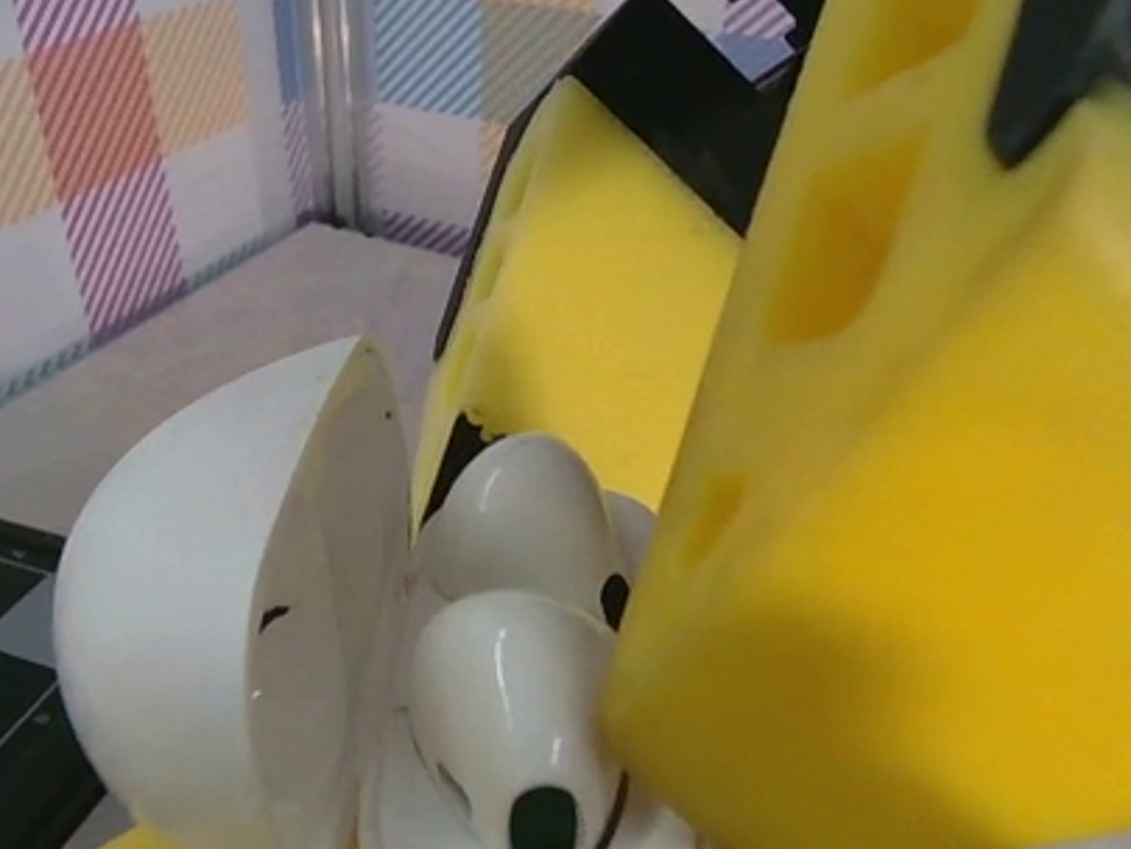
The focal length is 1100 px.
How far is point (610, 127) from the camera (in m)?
0.123
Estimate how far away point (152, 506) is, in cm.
5.9
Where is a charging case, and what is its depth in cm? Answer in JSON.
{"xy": [247, 607], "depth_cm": 5.1}
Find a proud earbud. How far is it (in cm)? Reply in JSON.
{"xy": [512, 663], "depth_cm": 5.9}
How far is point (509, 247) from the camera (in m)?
0.121
